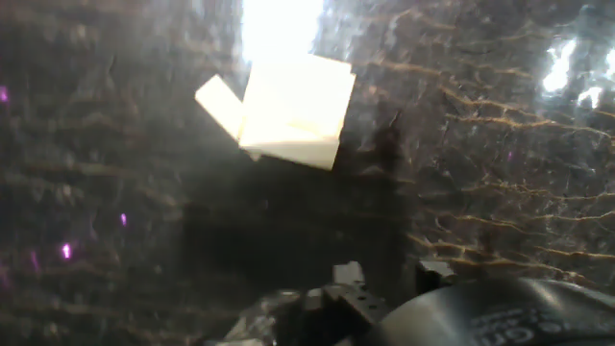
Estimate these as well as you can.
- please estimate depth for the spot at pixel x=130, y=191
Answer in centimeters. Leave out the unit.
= 40.6
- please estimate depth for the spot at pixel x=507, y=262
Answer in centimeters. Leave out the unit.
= 45.8
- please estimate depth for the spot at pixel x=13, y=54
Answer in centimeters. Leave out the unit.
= 37.1
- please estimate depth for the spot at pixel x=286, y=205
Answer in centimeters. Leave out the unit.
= 42.2
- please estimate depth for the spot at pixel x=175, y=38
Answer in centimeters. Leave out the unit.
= 38.0
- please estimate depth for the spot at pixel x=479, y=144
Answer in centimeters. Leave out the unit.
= 42.5
